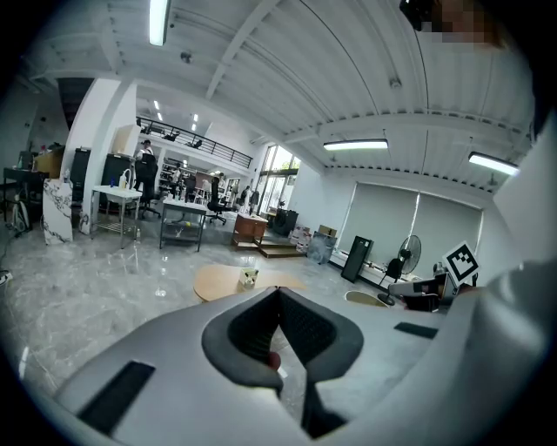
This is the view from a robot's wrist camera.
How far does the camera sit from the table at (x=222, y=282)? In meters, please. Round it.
The camera is separated from the table at (x=222, y=282) by 0.93 meters.
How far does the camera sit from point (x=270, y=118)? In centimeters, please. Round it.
Looking through the camera, point (x=270, y=118) is about 237 centimeters away.
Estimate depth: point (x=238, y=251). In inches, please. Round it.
Looking through the camera, point (x=238, y=251) is about 108 inches away.
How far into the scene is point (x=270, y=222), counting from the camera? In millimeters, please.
Point (x=270, y=222) sits 4998 millimeters from the camera.
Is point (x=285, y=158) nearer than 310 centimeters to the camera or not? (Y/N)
N
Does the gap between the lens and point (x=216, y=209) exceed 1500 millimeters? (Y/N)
Y
